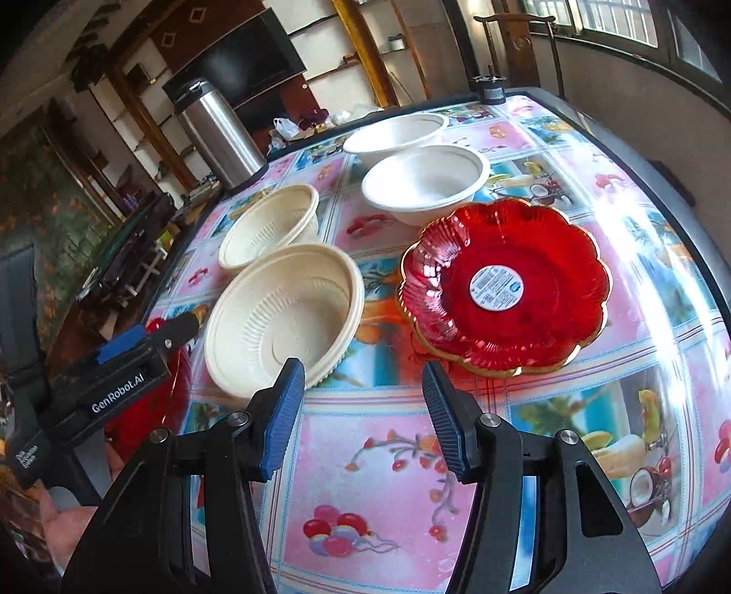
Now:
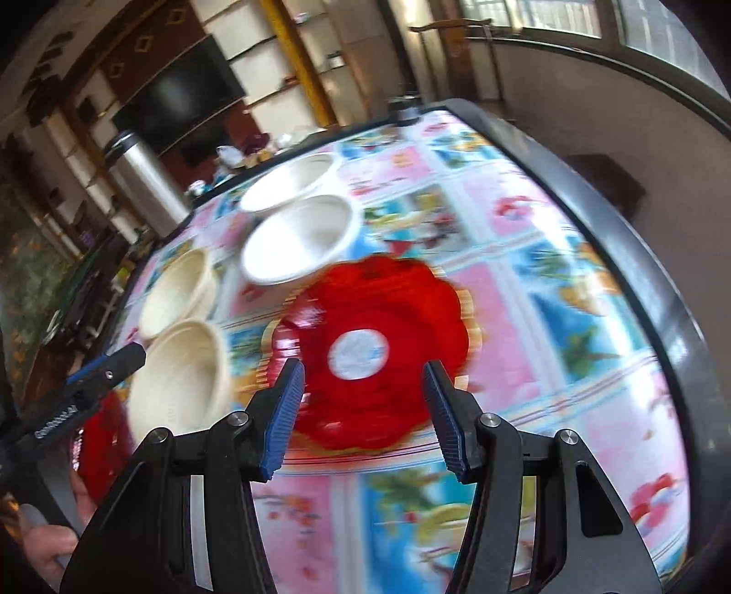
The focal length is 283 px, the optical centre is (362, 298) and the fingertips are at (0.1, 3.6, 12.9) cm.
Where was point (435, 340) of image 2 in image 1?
[568, 280]
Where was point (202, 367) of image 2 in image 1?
[299, 300]
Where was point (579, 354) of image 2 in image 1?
[676, 303]
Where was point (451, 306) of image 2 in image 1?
[584, 249]
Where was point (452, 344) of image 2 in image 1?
[584, 283]
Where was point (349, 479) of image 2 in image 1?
[497, 410]
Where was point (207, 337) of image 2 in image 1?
[322, 262]
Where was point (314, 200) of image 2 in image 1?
[432, 148]
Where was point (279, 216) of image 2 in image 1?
[396, 158]
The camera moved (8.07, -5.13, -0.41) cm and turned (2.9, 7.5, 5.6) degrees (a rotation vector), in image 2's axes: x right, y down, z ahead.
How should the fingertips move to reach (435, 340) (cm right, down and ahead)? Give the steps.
Same point in image 1: (568, 280)
Lens distortion: too large to triangulate
Depth ≈ 20.2 cm
Right of the camera ≈ 5.4 cm
Down from the camera ≈ 3.1 cm
Offset = (right, down, depth) - fingertips = (5.4, 3.1, 20.2) - (0.1, 3.6, 12.9) = (5.3, -0.5, 7.3) cm
Between the fingers? no
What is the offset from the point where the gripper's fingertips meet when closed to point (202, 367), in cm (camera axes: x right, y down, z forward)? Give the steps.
Same point in image 1: (299, 300)
Lens distortion: too large to triangulate
Depth ≈ 26.3 cm
Right of the camera ≈ -17.3 cm
Down from the camera ≈ 7.4 cm
Offset = (right, down, depth) - fingertips = (-17.3, 7.4, 26.3) - (0.1, 3.6, 12.9) = (-17.4, 3.8, 13.4) cm
Between the fingers? no
